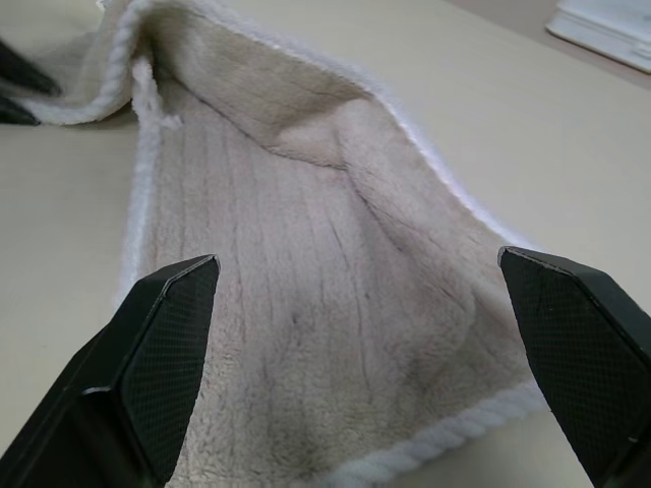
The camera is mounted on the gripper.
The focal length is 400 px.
Q: Is pixel [264, 109] farther from the camera than pixel [493, 411]?
A) No B) Yes
A: B)
Q: Next, the distance between pixel [140, 234] and pixel [432, 349].
A) 252 mm B) 69 mm C) 131 mm
A: C)
Q: Depth estimate for pixel [311, 83], please.
A) 207 mm B) 406 mm
A: A)
